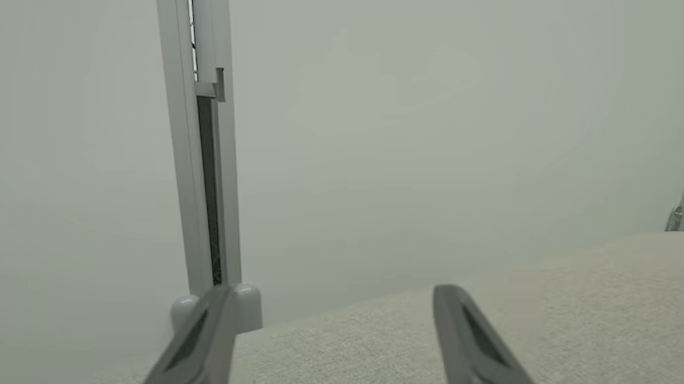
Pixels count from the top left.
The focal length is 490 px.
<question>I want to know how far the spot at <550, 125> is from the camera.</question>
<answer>32.7 inches</answer>
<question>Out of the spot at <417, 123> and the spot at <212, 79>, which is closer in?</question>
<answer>the spot at <212, 79></answer>
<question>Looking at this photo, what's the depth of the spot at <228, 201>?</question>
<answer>23.8 inches</answer>
